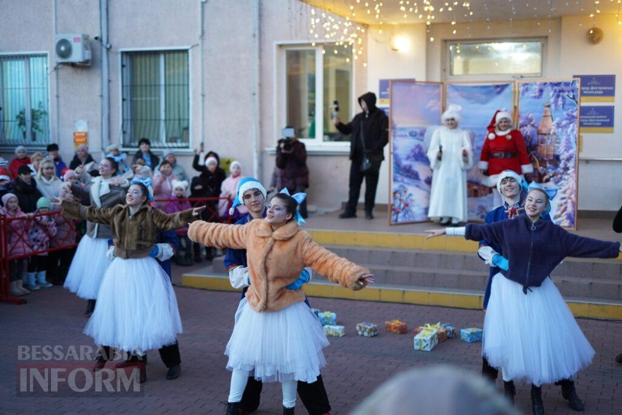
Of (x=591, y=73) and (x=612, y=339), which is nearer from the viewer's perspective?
(x=612, y=339)

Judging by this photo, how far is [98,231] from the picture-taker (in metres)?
9.14

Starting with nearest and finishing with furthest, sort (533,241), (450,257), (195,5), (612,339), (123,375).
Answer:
(533,241)
(123,375)
(612,339)
(450,257)
(195,5)

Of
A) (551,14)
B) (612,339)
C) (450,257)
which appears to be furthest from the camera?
(551,14)

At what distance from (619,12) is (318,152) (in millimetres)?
5723

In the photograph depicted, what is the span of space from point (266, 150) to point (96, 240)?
6187 mm

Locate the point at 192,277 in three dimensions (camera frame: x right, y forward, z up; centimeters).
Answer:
(-176, 1129, -104)

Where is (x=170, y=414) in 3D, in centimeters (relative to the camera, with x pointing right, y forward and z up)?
(-114, 613, -167)

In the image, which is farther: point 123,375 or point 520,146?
point 520,146

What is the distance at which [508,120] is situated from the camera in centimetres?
1124

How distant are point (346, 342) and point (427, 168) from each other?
4815mm

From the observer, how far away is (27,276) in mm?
11078

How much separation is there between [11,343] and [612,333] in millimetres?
6618

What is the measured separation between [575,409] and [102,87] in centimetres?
1274

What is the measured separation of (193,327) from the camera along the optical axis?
29.5 feet

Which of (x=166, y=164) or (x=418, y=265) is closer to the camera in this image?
(x=418, y=265)

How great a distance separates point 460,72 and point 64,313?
8025mm

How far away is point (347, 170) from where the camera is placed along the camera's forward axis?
1432 centimetres

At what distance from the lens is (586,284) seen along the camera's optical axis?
9.45 metres

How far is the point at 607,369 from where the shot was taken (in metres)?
7.27

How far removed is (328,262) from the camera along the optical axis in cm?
548

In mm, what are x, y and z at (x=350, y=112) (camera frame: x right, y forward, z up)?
(750, 14523, 1825)

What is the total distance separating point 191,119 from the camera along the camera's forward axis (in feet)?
51.1
